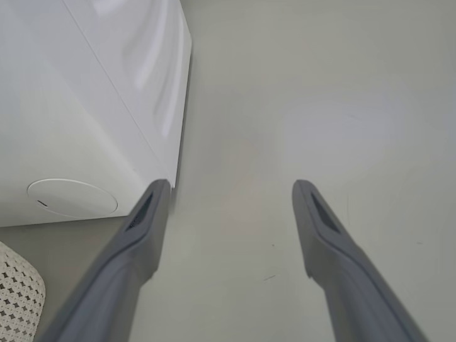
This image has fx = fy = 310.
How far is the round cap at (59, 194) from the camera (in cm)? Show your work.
Real span ≈ 10.5 cm
Edge pixels: (29, 184), (113, 212)
Span in the image = √((113 - 29)² + (212 - 184)²) = 89 px
Distance = focal length × real span / span in the image = 310 × 10.5 / 89 = 36.6 cm
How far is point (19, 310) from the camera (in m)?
0.34
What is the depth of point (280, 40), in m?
0.63
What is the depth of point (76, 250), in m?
0.43
